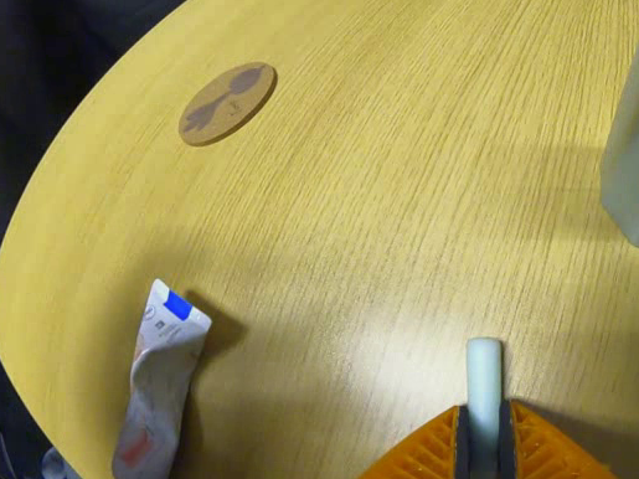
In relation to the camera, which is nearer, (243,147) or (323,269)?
(323,269)

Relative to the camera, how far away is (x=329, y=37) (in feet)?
0.930

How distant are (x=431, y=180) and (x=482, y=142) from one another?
0.036 m

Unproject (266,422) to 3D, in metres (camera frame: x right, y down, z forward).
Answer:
(-0.034, 0.098, 0.177)

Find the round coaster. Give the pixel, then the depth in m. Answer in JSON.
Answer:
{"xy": [226, 103], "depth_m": 0.291}

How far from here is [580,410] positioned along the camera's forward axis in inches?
4.57

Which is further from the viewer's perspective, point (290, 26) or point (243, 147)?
point (290, 26)

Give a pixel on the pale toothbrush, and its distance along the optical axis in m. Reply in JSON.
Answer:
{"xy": [483, 380], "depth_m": 0.131}

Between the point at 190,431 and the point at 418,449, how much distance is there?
152 mm

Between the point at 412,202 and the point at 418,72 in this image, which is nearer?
the point at 412,202

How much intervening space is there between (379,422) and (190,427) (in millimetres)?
118

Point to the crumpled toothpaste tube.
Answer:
(154, 398)

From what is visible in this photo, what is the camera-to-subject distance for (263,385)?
0.608ft

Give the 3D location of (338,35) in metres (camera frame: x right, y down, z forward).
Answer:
(-0.002, -0.181, 0.280)

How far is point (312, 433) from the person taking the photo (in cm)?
16.5

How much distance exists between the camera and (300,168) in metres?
0.228

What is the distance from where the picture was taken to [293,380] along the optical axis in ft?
0.586

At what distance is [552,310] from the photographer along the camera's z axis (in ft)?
0.449

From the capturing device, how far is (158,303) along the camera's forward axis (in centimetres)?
20.4

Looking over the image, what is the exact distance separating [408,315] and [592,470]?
0.345 feet
